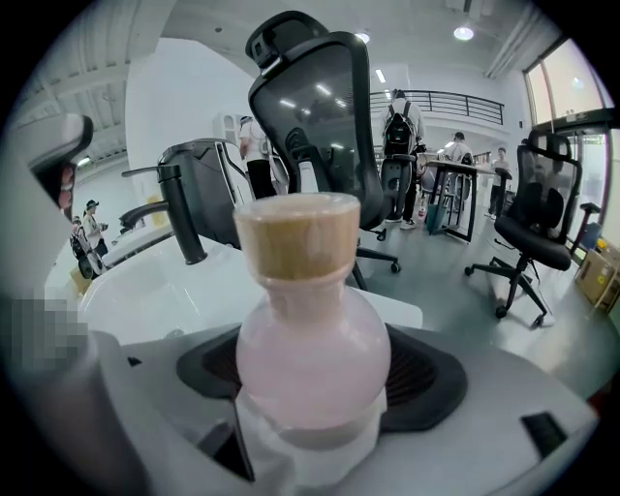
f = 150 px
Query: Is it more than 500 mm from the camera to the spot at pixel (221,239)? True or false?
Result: true
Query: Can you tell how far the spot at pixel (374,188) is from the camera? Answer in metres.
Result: ~0.444 m
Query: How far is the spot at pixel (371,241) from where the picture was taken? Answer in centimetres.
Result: ~132.5 cm
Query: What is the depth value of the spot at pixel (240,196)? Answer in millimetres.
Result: ~1265 mm
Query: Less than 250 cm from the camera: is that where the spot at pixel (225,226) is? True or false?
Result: true
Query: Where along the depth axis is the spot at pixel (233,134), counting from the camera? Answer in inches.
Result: ~73.7 in
